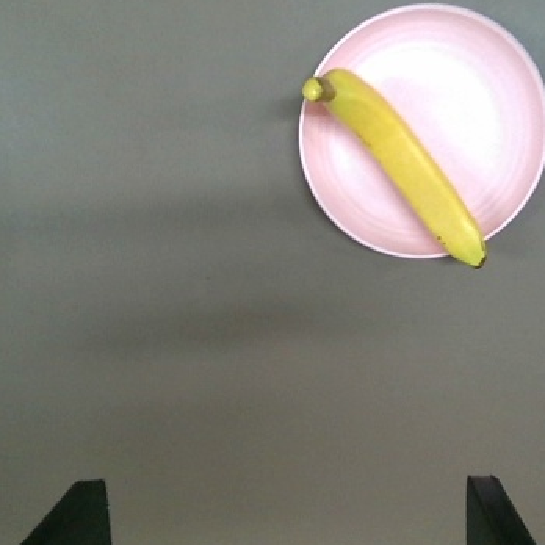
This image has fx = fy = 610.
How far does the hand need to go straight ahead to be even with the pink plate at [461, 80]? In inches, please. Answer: About 13.5 inches.
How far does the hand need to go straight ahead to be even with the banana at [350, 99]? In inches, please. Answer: About 12.1 inches.
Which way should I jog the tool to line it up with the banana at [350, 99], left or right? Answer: Right.
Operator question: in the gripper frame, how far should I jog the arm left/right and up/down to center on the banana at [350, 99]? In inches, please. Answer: 1.2 inches right / 5.9 inches up.
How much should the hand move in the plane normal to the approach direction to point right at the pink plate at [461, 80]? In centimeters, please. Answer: 12.1 centimeters right / 17.1 centimeters up.
